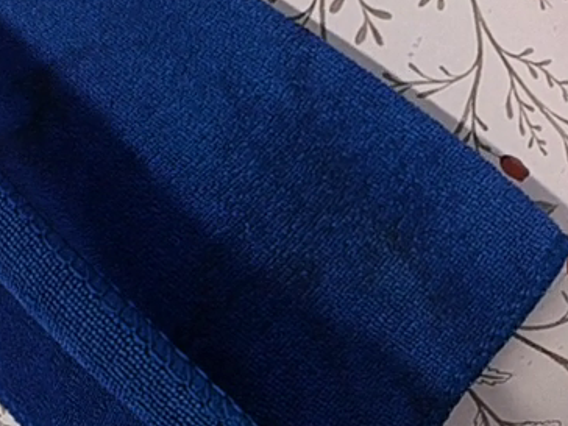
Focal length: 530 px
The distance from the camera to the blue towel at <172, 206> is 15 centimetres.
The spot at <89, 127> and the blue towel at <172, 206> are 4 centimetres apart.
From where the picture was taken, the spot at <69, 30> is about 16 centimetres away.
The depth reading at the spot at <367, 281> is 13 centimetres.
